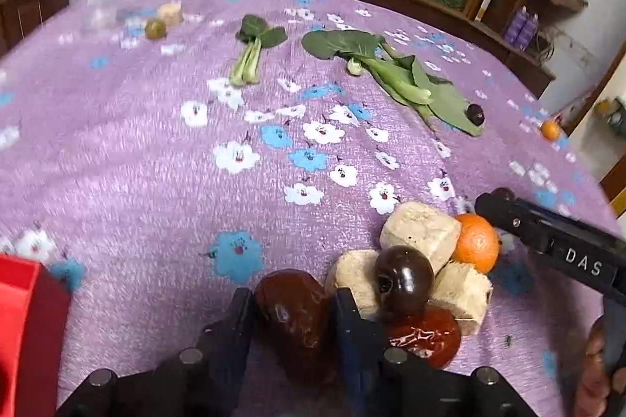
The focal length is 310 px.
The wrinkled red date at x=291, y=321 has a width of 2.4 cm.
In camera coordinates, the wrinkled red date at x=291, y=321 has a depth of 10.4 cm.
